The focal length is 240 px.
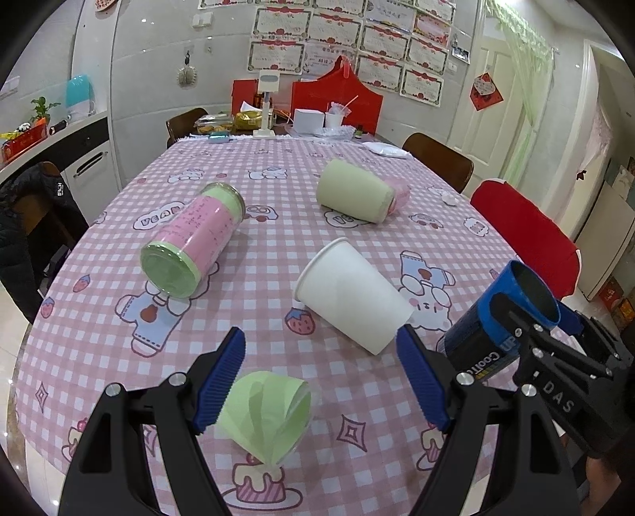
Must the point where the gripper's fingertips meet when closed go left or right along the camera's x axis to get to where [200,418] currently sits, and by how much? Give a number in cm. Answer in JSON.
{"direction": "left", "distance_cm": 3.8}

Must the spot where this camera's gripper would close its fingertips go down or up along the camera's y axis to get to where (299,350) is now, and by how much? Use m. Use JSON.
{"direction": "down", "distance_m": 0.039}

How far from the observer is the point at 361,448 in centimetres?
14.2

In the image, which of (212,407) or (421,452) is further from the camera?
(421,452)

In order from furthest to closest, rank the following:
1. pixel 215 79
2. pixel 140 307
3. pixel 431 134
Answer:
pixel 431 134, pixel 215 79, pixel 140 307

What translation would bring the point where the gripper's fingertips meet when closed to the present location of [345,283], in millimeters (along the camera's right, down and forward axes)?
(20, -20, 57)

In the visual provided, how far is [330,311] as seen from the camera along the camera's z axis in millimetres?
195

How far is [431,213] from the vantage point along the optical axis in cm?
44.5

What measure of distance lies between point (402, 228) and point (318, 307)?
24.4 centimetres

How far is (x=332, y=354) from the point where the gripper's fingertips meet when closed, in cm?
8.5

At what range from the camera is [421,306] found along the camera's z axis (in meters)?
0.259

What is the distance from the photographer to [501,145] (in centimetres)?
153.7

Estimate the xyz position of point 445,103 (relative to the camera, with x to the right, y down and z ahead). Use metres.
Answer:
(0.778, -0.992, 1.110)

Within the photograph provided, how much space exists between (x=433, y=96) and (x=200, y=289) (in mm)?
1549

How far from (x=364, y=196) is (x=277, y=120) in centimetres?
86.6

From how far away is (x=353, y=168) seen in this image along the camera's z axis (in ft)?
1.107

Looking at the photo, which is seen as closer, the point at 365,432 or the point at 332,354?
the point at 365,432

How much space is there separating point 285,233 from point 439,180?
561 mm

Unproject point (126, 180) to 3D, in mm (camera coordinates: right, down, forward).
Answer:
(-1204, -528, 1104)

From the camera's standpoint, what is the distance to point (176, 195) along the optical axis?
0.367 metres

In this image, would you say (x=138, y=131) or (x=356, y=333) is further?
(x=138, y=131)

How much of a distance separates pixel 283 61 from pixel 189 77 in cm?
49.1

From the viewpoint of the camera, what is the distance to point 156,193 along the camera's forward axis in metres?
0.364

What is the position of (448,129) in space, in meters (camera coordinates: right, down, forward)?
(0.825, -0.866, 1.231)

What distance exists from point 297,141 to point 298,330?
65.1cm

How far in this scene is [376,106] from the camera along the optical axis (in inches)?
37.14

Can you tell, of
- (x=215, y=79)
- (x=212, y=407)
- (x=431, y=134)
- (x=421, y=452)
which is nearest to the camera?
(x=212, y=407)
